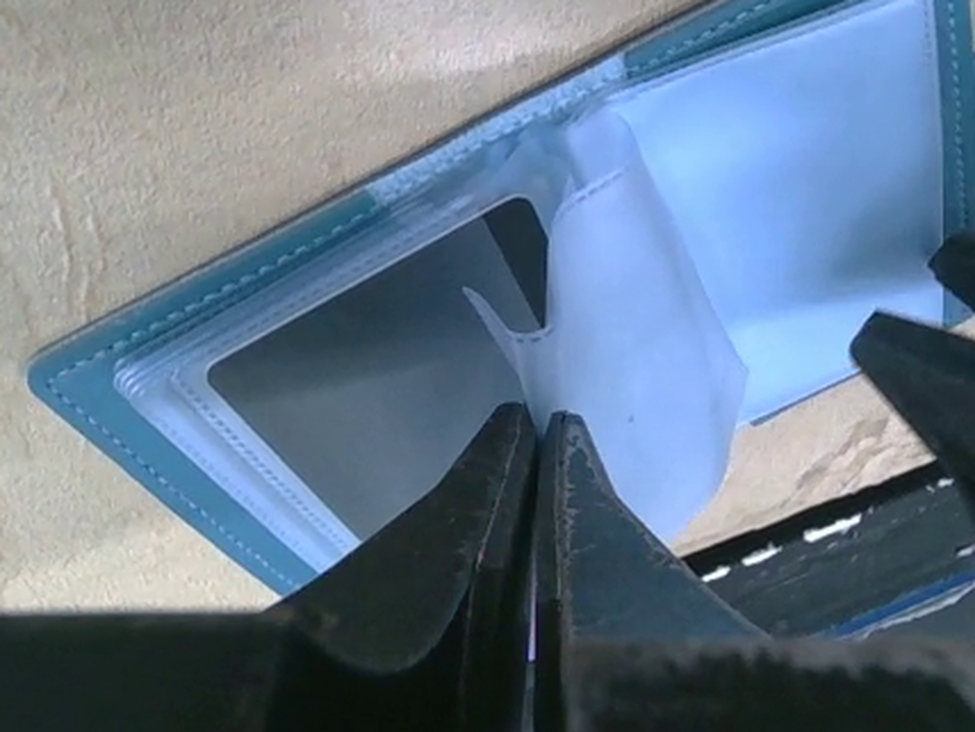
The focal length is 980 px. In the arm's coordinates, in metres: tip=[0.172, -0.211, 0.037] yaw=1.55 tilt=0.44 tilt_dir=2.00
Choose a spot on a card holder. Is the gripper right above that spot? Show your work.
Card holder: pixel (629, 258)
Where the gripper would land: (505, 357)
Gap right in the image ≈ 0.024 m
Gap up in the image ≈ 0.012 m
Image right, in the arm's axes = (cos(yaw), sin(yaw)) = (cos(1.55), sin(1.55)) = (0.021, 1.000)
Image up, in the arm's axes = (-sin(yaw), cos(yaw)) = (-1.000, 0.021)
Move = gap right * image right + gap up * image up = 0.024 * (0.021, 1.000) + 0.012 * (-1.000, 0.021) = (-0.011, 0.024) m
Goal = tip + move = (0.172, -0.211) + (-0.011, 0.024) = (0.161, -0.187) m
Distance to move = sqrt((-0.011)^2 + 0.024^2) = 0.026 m
Lined up (within 0.02 m)? 0.026 >= 0.02, so no
